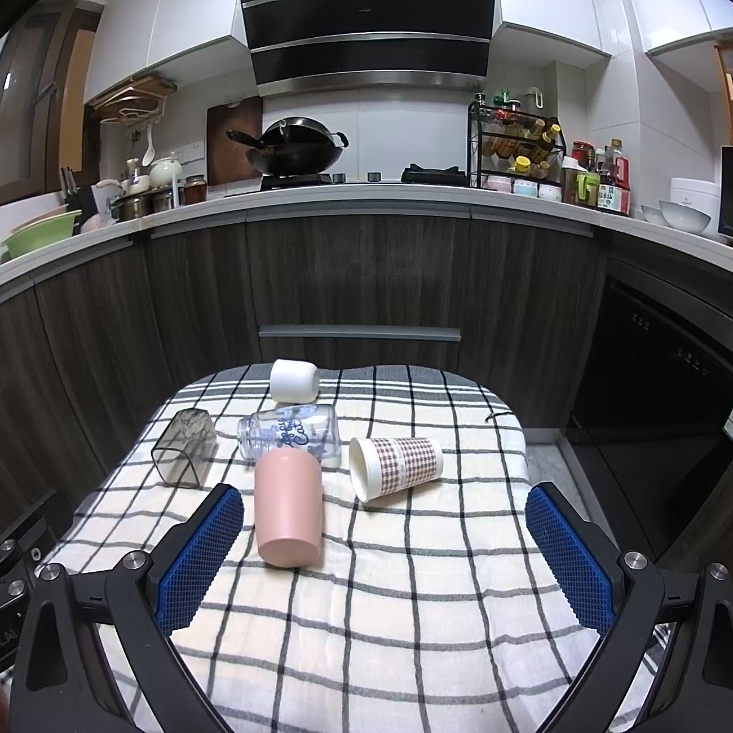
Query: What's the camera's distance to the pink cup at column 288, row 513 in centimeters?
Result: 29 cm
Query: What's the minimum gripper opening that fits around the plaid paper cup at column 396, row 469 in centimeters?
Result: 6 cm
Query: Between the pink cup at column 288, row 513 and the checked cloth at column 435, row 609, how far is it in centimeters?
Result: 16 cm
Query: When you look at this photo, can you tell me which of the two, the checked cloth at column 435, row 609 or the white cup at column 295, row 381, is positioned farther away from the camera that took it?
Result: the white cup
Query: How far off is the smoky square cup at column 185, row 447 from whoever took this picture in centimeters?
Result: 36 cm
